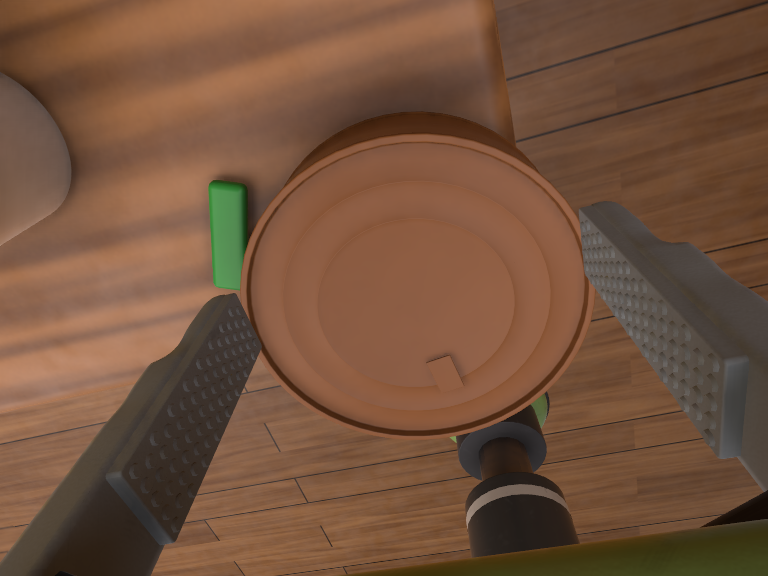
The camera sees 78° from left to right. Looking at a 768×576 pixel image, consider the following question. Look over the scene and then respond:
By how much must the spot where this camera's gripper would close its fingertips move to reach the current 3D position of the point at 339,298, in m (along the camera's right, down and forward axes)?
(-0.030, 0.007, 0.102)

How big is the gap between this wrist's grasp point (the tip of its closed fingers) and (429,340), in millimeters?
118

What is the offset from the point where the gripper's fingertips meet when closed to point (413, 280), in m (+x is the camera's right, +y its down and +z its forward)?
(0.008, -0.003, 0.096)

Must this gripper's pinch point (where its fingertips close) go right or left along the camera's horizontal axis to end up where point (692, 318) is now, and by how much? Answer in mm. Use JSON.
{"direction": "right", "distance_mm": 46}

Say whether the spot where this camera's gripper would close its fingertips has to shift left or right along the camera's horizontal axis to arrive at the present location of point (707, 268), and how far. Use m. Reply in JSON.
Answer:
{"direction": "right", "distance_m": 0.056}

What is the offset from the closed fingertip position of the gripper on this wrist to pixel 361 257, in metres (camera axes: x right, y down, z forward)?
(-0.018, -0.014, 0.090)

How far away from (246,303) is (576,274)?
168 millimetres

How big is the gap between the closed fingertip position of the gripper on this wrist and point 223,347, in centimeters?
5.6

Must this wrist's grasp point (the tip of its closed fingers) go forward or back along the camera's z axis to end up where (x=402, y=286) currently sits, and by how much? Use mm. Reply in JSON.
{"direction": "forward", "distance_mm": 98}

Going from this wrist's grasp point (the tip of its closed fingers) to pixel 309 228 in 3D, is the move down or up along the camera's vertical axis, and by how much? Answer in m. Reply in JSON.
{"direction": "up", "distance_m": 0.027}

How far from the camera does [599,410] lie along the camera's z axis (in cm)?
142.2

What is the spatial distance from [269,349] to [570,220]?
17.0 centimetres

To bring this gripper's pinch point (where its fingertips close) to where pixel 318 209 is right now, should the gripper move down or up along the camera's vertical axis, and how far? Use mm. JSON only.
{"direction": "up", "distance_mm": 36}

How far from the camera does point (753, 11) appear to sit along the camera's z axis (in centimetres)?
92.1

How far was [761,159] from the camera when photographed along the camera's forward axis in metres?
1.055

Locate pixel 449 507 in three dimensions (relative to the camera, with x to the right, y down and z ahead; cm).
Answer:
(22.8, 76.5, 166.0)

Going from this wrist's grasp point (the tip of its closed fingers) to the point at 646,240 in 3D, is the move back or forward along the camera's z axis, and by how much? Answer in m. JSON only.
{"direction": "back", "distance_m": 0.040}

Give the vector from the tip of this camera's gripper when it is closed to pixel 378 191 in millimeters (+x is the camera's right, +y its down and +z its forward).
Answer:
(-9, -43, 74)

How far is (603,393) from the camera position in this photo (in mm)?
1390

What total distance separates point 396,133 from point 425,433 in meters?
0.177
